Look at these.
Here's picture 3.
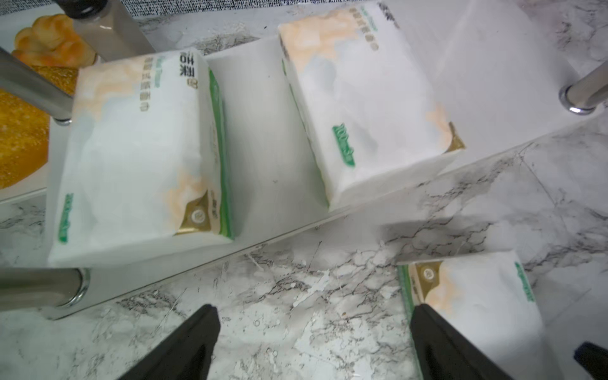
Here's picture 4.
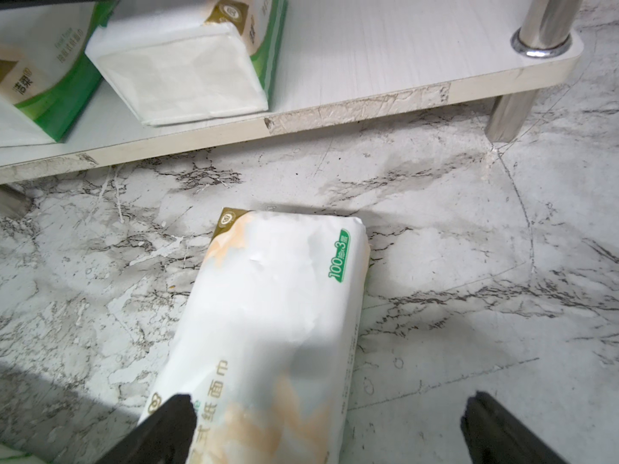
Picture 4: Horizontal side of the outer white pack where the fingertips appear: right
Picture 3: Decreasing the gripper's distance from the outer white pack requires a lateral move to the left.
